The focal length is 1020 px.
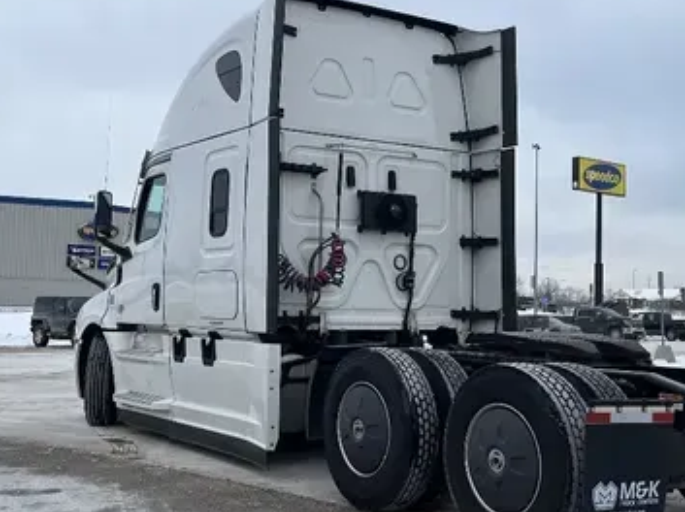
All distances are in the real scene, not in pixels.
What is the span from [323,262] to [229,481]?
1898 mm

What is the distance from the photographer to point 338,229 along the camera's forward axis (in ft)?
27.9

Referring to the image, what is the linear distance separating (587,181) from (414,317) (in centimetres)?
2499

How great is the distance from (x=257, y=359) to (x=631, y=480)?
3448 mm

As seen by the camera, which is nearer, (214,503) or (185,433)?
(214,503)

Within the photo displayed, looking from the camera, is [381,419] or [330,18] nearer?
[381,419]

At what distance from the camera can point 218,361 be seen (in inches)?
340

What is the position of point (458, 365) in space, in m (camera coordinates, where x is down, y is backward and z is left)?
(0.75, -7.00, -0.80)

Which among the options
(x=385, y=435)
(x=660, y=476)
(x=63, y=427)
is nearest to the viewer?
(x=660, y=476)

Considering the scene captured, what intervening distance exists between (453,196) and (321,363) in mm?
2053

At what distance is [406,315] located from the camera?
8799mm

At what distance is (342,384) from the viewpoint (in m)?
7.34

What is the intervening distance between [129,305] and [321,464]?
283cm

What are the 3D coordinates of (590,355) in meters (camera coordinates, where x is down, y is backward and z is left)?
(0.64, -6.55, -1.60)

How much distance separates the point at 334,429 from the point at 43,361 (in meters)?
19.5

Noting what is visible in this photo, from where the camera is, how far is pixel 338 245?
27.5 ft

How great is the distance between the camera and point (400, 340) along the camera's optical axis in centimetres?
885

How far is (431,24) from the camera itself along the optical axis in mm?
9179

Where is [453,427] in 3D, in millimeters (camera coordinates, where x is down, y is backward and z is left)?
(1021, -6106, -660)

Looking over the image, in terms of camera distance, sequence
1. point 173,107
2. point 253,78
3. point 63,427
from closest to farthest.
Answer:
point 253,78, point 173,107, point 63,427

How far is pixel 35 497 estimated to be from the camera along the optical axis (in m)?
7.46

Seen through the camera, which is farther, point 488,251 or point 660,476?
point 488,251

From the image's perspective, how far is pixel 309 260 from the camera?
837 cm
